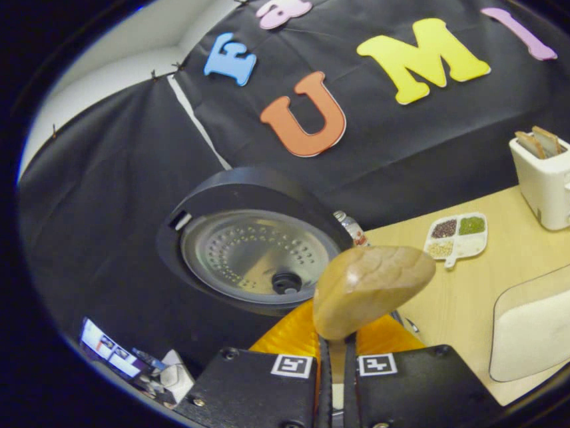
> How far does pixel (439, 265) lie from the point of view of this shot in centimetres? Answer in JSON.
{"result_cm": 38.9}
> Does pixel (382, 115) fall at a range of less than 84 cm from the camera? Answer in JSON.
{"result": true}
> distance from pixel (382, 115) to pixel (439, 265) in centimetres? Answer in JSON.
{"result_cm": 52.7}
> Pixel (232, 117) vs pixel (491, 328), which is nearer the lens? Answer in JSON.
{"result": "pixel (491, 328)"}
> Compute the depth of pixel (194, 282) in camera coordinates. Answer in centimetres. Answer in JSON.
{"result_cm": 25.0}
